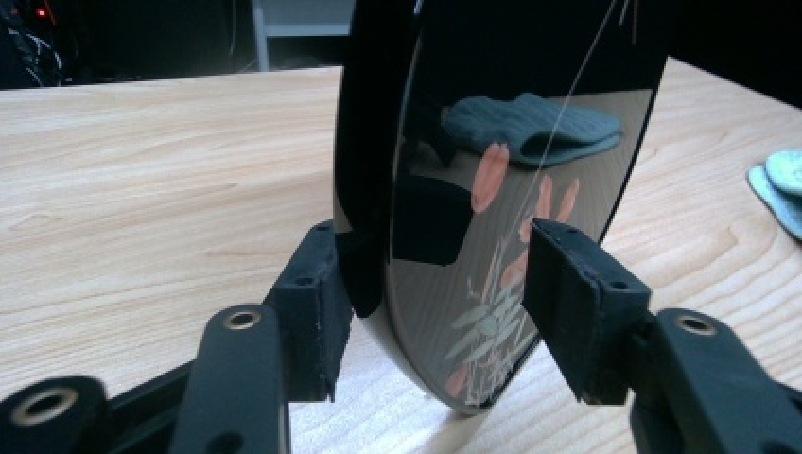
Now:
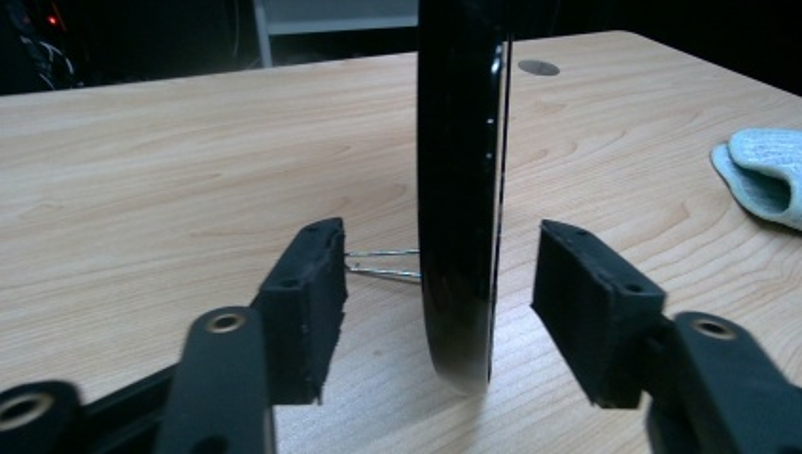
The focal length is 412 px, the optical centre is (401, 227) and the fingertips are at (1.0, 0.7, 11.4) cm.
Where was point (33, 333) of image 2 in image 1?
[26, 371]
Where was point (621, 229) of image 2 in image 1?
[670, 256]
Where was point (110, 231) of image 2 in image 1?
[115, 248]
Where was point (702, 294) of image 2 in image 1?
[768, 331]
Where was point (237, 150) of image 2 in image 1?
[253, 158]
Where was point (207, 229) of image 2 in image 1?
[224, 248]
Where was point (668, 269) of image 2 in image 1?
[727, 302]
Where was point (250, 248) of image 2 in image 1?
[273, 271]
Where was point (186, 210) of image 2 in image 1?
[200, 225]
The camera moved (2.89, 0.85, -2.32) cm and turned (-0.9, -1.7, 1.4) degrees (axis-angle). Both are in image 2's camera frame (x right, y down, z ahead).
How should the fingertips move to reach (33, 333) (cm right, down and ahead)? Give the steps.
Match in image 1: (26, 371)
Lens distortion: small
With the camera's turn undone = (26, 371) rotated by (0.9, 1.7, -1.4) degrees = (53, 369)
Shift in y = 369 - 333 = 36 px
Pixels from centre = 369 - 227 = 142 px
Depth = (focal length · move down - pixels from centre · move ahead) / shift = (412 · 0.85 - 142 · (-2.32)) / 36 = (350.2 - (-329.44)) / 36 = 679.64 / 36 = 18.9 cm
Right of the camera ≈ -17.1 cm
Down from the camera ≈ 4.9 cm
Offset = (right, down, depth) - fingertips = (-17.1, 4.9, 18.9) - (1.0, 0.7, 11.4) = (-18.1, 4.2, 7.5) cm
Between the fingers? no
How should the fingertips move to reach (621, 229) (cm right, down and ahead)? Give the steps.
Match in image 1: (670, 256)
Lens distortion: small
With the camera's turn undone = (670, 256) rotated by (0.9, 1.7, -1.4) degrees = (688, 243)
Shift in x = 688 - 621 = 67 px
Pixels from centre = 688 - 401 = 287 px
Depth = (focal length · move right - pixels from centre · move ahead) / shift = (412 · 2.89 - 287 · (-2.32)) / 67 = (1190.68 - (-665.84)) / 67 = 1856.52 / 67 = 27.7 cm
Right of the camera = (x - centre x) · depth / focal length = (621 - 401) · 27.7 / 412 = 14.8 cm
Down from the camera = (y - centre y) · depth / focal length = (229 - 227) · 27.7 / 412 = 0.1 cm
Offset = (right, down, depth) - fingertips = (14.8, 0.1, 27.7) - (1.0, 0.7, 11.4) = (13.8, -0.6, 16.3) cm
Between the fingers? no
